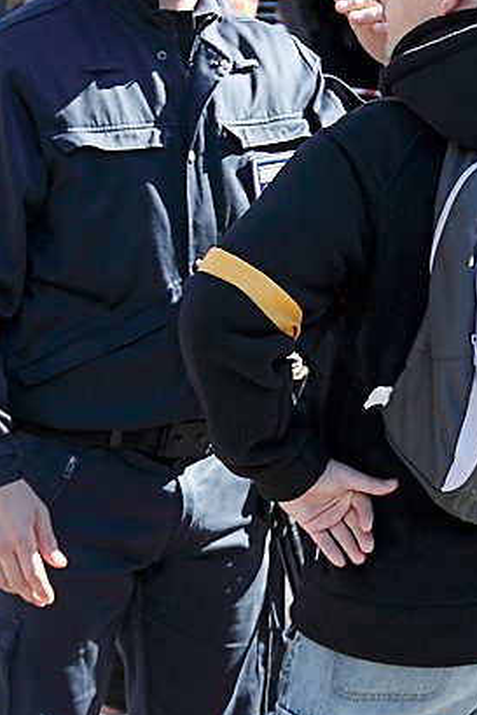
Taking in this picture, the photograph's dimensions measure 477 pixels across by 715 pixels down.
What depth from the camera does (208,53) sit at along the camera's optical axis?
327cm

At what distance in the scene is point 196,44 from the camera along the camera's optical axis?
10.7ft

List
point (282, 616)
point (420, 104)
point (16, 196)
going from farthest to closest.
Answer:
point (282, 616)
point (16, 196)
point (420, 104)

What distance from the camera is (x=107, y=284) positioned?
310 centimetres

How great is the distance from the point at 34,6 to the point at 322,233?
1.06 meters

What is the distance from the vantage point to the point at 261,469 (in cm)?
239

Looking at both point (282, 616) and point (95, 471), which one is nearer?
point (95, 471)

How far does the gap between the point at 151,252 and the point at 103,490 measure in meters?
0.40

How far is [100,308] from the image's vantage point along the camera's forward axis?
3.13 m

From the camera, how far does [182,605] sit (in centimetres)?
325

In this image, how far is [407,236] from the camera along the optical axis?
7.62ft

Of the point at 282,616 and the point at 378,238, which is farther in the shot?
the point at 282,616

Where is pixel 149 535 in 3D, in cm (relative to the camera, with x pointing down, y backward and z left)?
(30, -314, 15)

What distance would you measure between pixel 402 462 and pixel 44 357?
91 centimetres

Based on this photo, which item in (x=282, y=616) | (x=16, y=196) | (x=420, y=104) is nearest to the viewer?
(x=420, y=104)

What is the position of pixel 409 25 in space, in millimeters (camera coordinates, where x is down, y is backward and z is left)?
(-422, -2418, -219)

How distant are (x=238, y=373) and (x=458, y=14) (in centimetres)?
52

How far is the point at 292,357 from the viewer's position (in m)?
2.38

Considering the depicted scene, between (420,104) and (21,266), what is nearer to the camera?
(420,104)

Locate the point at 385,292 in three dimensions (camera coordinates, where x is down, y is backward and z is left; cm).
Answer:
(-8, -234, -18)

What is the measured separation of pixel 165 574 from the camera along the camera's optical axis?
324 centimetres

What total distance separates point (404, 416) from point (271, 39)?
4.16 ft

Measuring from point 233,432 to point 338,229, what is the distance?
0.29 metres
